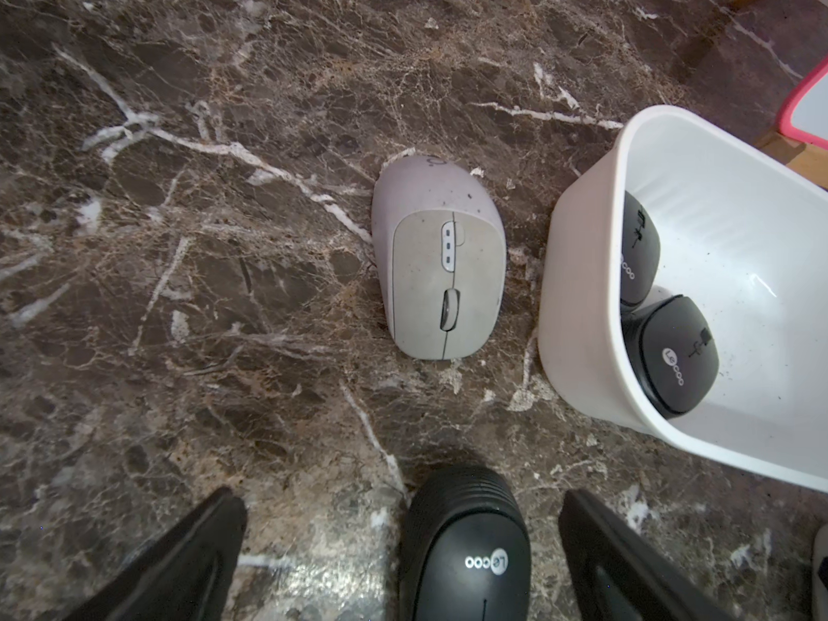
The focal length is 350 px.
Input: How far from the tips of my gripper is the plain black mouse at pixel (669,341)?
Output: 18.8cm
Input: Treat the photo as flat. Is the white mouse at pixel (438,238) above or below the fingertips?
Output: above
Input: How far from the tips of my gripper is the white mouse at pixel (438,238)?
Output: 10.5cm
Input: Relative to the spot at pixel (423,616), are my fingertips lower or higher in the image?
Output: higher
